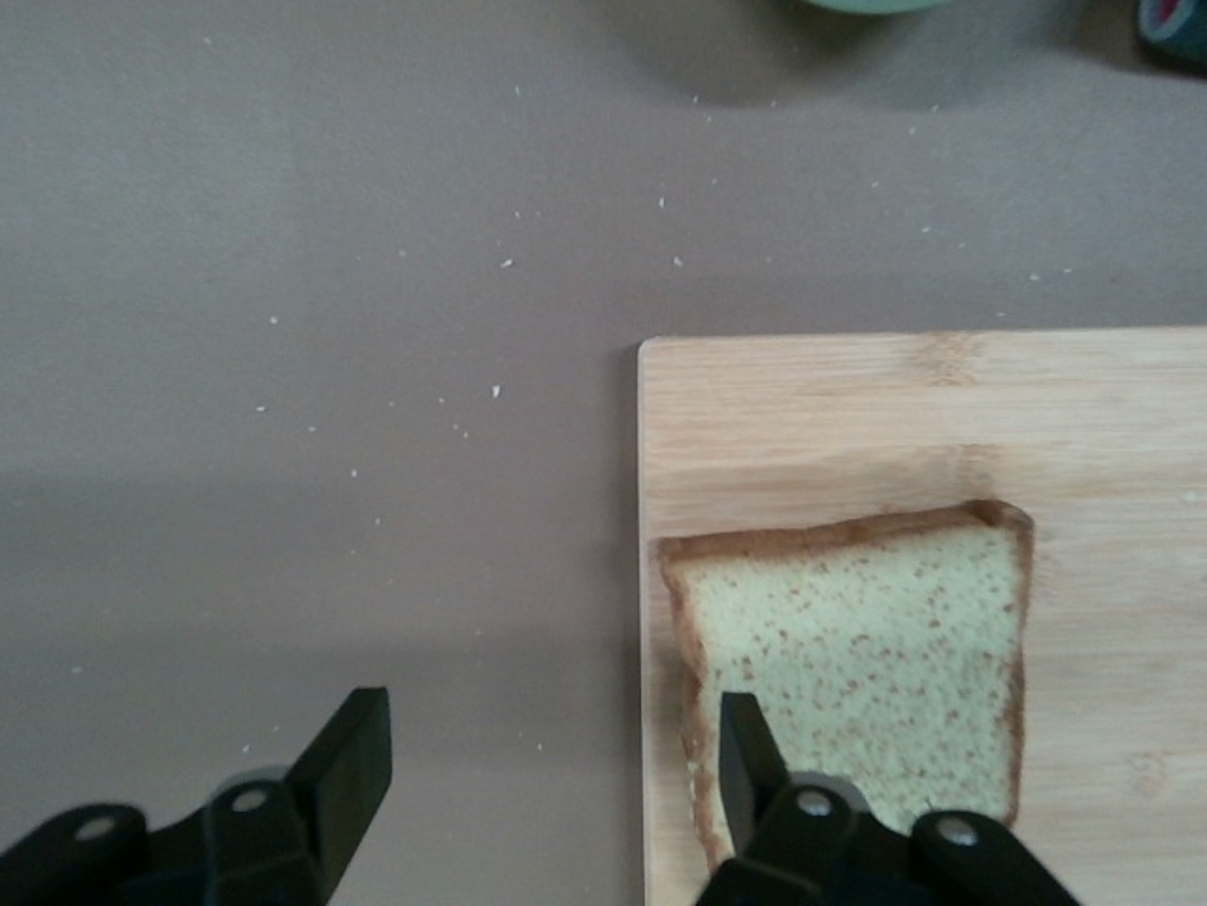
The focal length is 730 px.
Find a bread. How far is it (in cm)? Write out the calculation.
Position in the image: (870, 631)
Edge pixels: (684, 704), (1021, 660)
Apparent size = √((1021 - 684)² + (704 - 660)²) = 340 px
Physical size ≈ 10.8 cm
Distance = focal length × physical size / apparent size = 730 × 10.8 / 340 = 23.2 cm
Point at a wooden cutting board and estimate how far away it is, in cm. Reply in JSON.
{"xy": [1079, 425], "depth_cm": 23.5}
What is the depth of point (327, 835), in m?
0.120
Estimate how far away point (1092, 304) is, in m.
0.243
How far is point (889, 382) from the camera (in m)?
0.231
